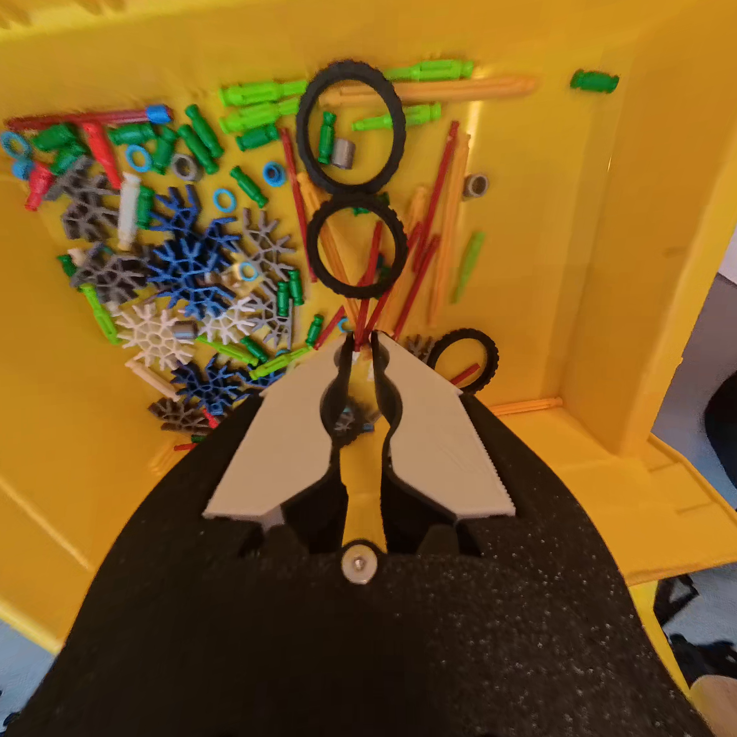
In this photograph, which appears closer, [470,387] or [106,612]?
[106,612]

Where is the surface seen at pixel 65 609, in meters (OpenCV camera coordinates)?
(-0.128, 0.102, 0.131)

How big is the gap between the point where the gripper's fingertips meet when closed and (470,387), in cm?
8.0

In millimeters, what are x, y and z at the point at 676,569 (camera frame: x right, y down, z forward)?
(132, 86, 133)

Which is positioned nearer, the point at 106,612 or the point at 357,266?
the point at 106,612

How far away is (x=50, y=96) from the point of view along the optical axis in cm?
10.7

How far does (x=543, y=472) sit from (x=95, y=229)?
0.640 feet

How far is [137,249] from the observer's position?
14.7cm

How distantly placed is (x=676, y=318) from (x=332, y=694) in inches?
7.00

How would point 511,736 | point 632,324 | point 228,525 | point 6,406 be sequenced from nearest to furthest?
point 511,736
point 228,525
point 6,406
point 632,324

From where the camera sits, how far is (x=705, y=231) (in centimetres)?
11.6

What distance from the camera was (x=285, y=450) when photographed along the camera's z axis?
3.07 inches

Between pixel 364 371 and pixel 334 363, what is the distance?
2.92 inches

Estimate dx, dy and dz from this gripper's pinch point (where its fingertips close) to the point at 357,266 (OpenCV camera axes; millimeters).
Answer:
(-6, -37, 4)

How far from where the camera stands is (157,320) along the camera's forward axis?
16.0 centimetres

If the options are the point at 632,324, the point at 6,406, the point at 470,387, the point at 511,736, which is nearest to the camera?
the point at 511,736

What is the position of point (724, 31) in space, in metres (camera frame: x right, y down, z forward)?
(0.114, -0.108, 0.099)

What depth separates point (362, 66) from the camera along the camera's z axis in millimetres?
110

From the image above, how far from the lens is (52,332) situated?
13.7 centimetres

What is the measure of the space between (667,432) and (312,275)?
0.946 ft

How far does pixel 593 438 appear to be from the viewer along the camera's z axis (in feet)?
0.61

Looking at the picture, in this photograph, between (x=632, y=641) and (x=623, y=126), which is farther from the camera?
(x=623, y=126)

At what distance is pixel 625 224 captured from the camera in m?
0.14

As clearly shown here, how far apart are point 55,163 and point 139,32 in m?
0.08

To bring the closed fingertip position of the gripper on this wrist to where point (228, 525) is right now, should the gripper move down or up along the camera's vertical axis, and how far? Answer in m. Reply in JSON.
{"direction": "down", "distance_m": 0.046}

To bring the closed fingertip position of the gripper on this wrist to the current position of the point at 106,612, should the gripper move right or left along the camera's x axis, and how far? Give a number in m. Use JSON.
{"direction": "left", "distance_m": 0.042}

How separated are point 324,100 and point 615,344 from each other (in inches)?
6.98
